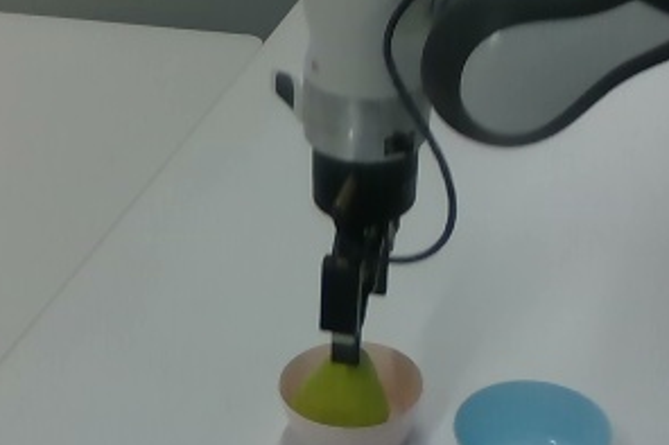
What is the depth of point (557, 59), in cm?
77.1
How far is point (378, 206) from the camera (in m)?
0.95
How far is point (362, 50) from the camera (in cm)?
87.3
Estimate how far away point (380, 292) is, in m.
1.09
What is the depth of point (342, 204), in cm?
95.3
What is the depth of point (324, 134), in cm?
92.0
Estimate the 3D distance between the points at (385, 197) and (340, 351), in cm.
12.4
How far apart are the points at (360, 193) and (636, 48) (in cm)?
22.7
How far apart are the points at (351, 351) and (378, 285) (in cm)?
9.8
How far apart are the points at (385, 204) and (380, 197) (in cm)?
0.7
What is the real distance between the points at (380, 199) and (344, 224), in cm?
3.2
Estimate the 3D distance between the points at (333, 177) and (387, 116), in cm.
6.5
